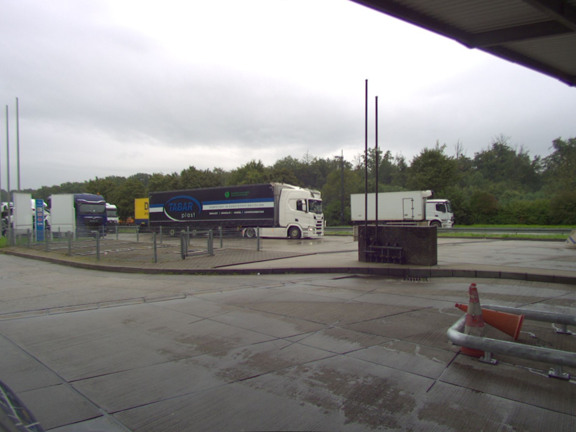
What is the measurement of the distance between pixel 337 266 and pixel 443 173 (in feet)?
121

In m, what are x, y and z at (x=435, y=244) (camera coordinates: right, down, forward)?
(3.98, 0.75, 9.72)

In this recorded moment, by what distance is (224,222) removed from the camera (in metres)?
28.4

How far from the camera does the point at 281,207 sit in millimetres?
26015

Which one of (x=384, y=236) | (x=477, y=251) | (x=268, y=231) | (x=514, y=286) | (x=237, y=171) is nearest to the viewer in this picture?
(x=514, y=286)

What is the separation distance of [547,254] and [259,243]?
36.0 feet

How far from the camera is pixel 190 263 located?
11.0 m

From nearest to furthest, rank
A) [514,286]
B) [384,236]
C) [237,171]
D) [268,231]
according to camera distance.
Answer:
[514,286] < [384,236] < [268,231] < [237,171]

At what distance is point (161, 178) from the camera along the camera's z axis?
6407 cm

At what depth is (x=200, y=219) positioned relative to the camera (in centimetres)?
2966

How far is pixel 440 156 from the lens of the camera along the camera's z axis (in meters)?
44.0

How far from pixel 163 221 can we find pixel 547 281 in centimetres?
2924

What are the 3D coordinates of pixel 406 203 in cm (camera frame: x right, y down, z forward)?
(1187, -117, 3610)

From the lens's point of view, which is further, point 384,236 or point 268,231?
point 268,231

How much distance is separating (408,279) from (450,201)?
34978mm

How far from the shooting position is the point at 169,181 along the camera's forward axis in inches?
2543

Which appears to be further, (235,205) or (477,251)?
(235,205)

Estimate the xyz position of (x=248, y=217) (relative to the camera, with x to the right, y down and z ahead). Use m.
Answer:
(-3.00, 0.10, 27.18)

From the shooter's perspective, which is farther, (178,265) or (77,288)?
(178,265)

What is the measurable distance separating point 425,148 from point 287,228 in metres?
27.4

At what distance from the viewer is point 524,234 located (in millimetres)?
24272

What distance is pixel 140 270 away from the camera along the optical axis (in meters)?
10.2

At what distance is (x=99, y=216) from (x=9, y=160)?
7285 mm
